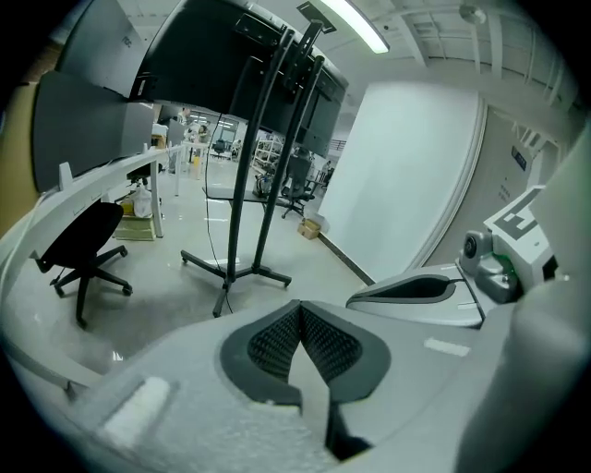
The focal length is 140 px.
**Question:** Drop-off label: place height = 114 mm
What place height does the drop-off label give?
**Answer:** The label gives a place height of 114 mm.

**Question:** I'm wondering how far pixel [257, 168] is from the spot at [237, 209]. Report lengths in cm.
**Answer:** 477.5

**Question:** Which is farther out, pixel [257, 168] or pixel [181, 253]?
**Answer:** pixel [257, 168]

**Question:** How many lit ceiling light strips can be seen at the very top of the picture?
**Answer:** Just one

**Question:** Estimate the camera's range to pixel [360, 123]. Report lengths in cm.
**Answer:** 144.6

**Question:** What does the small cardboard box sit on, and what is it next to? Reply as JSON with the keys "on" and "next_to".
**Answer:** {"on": "floor", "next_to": "white wall panel"}

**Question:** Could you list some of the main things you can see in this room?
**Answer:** I can see office chairs, a large screen on a black wheeled stand, a cardboard box, a white wall panel, a ceiling light and dark gripper jaws.

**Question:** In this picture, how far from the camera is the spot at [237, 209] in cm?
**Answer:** 62.7

